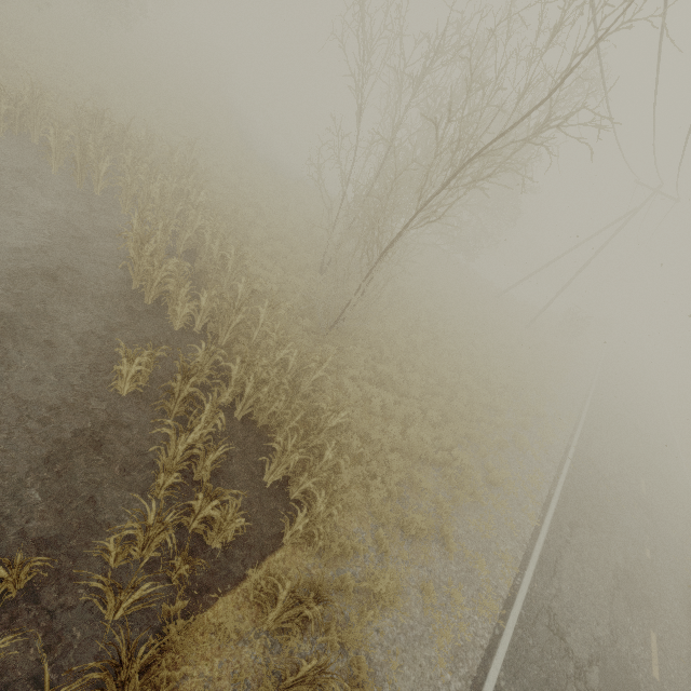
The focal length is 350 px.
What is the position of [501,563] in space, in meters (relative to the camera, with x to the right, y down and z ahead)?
(4.19, 5.84, 9.28)

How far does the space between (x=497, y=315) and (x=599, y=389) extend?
970cm

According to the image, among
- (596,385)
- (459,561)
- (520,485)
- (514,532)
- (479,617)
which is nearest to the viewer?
(479,617)

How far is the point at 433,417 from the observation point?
12.5 metres

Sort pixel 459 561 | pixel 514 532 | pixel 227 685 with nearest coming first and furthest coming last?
1. pixel 227 685
2. pixel 459 561
3. pixel 514 532

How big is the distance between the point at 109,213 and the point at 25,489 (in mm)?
9563

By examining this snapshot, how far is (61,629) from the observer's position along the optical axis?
474 centimetres

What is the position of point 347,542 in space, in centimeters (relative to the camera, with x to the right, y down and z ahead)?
(3, 409, 718)

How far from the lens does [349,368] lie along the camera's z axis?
1169 cm

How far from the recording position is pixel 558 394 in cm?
2128

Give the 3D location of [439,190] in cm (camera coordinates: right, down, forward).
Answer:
(215, -353, 787)

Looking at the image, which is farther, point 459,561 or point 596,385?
point 596,385

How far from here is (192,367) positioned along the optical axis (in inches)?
262

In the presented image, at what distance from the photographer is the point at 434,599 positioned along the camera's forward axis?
7.47 metres

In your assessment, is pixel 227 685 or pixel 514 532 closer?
pixel 227 685

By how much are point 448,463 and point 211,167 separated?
18.4 metres

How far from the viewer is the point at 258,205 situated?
55.9 feet

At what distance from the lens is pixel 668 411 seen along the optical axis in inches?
1351

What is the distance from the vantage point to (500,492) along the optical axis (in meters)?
11.4
